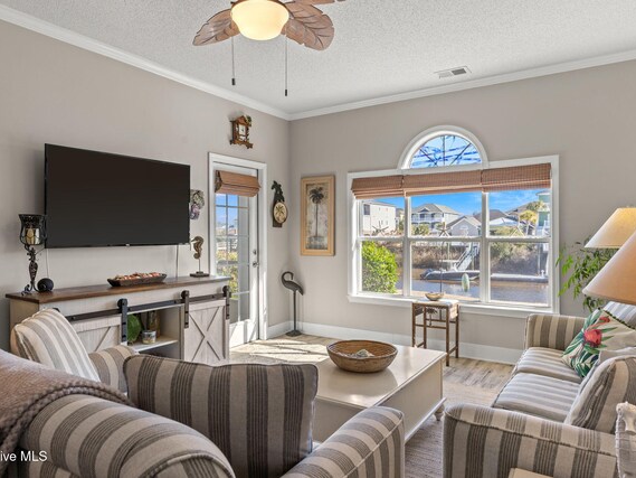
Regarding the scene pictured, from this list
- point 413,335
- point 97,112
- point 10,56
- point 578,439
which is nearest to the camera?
point 578,439

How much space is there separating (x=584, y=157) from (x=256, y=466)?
4090mm

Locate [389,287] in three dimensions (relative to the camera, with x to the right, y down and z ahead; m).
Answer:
(0.82, 0.56, 5.13)

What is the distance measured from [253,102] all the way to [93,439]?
15.4 ft

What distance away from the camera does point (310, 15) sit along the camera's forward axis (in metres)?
2.42

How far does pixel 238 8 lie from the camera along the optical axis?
2.20m

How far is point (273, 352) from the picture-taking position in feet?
15.4

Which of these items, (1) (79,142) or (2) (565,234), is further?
(2) (565,234)

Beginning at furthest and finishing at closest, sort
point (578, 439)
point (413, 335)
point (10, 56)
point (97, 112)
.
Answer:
point (413, 335), point (97, 112), point (10, 56), point (578, 439)

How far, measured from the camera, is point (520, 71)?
4.23 meters

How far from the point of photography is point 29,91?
3140 mm

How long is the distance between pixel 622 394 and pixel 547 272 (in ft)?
10.3

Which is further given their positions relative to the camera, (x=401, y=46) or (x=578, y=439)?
(x=401, y=46)

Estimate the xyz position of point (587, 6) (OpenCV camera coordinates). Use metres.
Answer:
(1.82, -1.57, 3.05)

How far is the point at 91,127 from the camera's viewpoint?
352 cm

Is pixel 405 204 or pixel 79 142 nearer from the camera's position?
pixel 79 142

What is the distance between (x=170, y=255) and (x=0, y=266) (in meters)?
1.43

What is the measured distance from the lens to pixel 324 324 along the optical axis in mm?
5471

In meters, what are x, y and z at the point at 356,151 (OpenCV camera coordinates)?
(0.45, -1.03, 5.23)

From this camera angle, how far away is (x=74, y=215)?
327 centimetres

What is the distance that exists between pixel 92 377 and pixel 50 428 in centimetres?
105

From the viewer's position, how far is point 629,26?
3371mm

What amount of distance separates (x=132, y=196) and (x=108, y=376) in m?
2.00
